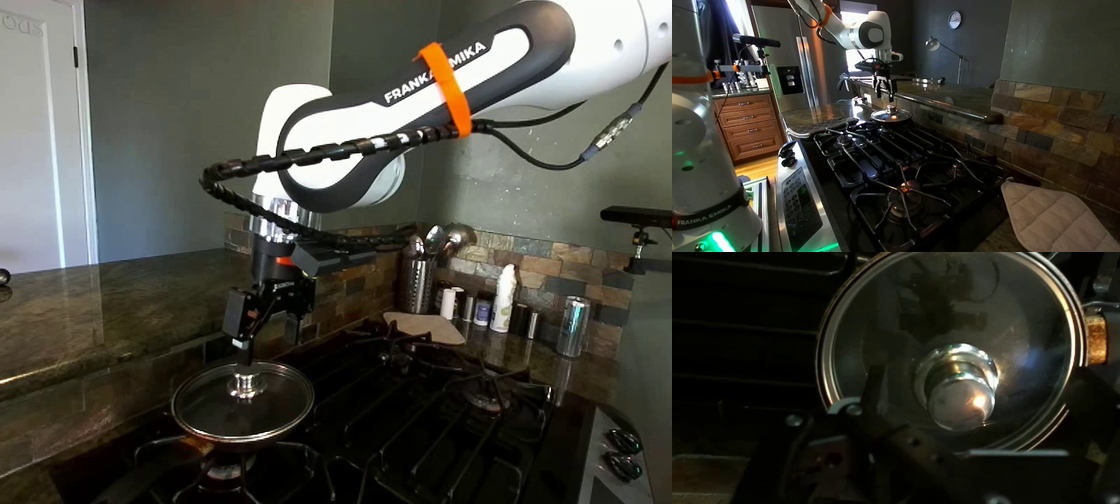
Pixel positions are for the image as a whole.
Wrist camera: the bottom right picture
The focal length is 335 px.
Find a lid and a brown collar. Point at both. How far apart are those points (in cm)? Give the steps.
Lid: at (947, 320), depth ≈ 25.2 cm
Brown collar: at (1096, 340), depth ≈ 24.4 cm
Difference across the image ≈ 10.9 cm
Depth difference = 25.2 - 24.4 = 0.8 cm
Straight-line distance = sqrt(difference across the image^2 + depth difference^2) = sqrt(10.9^2 + 0.8^2) = 10.9 cm
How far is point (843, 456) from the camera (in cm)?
11.6
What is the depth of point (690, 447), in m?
0.389
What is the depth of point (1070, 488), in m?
0.083
